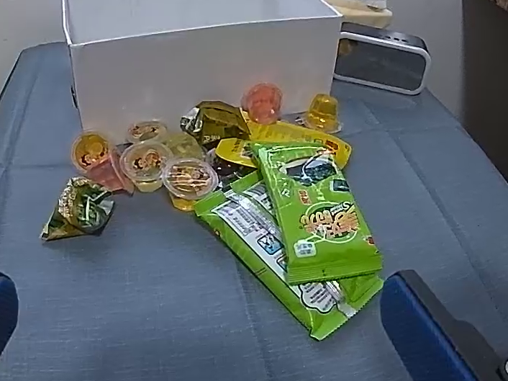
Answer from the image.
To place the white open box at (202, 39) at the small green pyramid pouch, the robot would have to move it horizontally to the left in the image.
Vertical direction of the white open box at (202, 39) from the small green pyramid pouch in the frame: up
